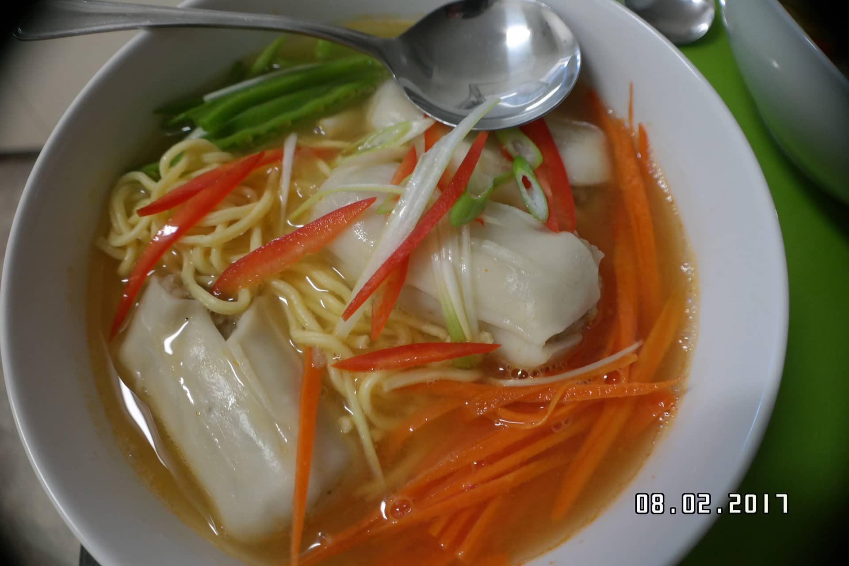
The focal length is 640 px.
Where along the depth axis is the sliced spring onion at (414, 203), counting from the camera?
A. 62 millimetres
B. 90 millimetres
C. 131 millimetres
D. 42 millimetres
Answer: C
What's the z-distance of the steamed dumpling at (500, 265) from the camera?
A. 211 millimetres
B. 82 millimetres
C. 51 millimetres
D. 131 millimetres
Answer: D
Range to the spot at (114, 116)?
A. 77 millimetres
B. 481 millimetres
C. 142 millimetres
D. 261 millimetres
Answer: C
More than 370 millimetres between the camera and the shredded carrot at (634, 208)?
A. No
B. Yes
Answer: A
